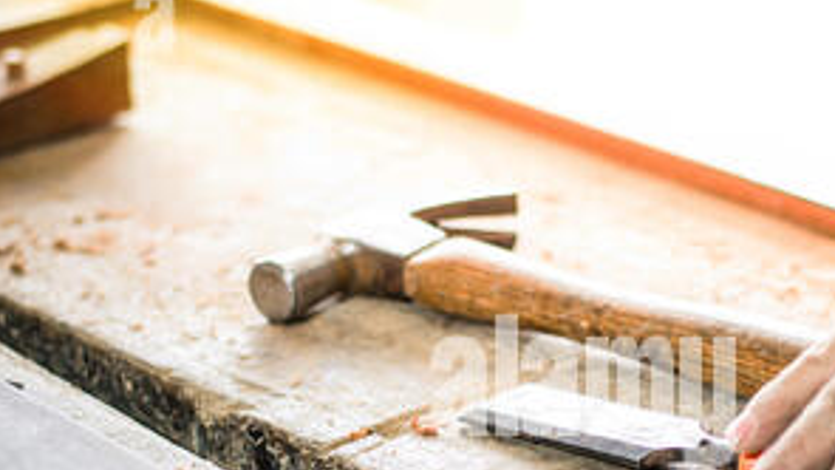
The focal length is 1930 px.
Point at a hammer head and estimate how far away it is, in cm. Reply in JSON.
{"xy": [369, 253], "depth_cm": 88.0}
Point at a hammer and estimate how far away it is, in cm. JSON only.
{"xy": [505, 290], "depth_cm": 85.1}
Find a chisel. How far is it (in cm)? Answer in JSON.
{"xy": [663, 443], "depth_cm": 75.6}
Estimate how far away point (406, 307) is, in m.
0.900
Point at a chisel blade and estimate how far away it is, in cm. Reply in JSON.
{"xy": [598, 428], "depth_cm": 76.7}
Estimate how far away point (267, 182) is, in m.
1.025
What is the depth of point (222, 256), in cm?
93.9
